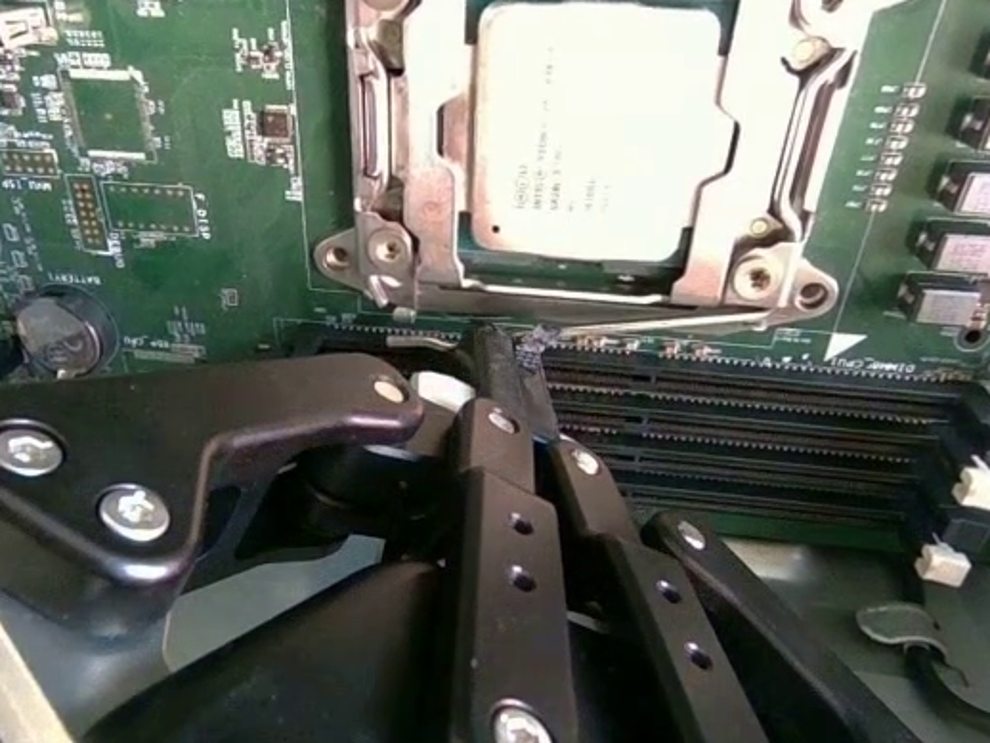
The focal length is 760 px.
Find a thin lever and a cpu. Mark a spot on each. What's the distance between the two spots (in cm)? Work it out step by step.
Thin lever: at (688, 318), depth ~ 14.6 cm
Cpu: at (602, 123), depth ~ 12.8 cm
Gap in the image plane ~ 3.7 cm
Depth gap = 14.6 - 12.8 = 1.8 cm
Distance = sqrt(gap in the image plane**2 + depth gap**2) = sqrt(3.7**2 + 1.8**2) = 4.1 cm
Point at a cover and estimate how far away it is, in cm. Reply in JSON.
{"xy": [425, 144], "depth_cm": 13.5}
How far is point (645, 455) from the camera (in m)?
0.170
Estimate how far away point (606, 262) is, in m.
0.144
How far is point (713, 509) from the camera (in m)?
0.176
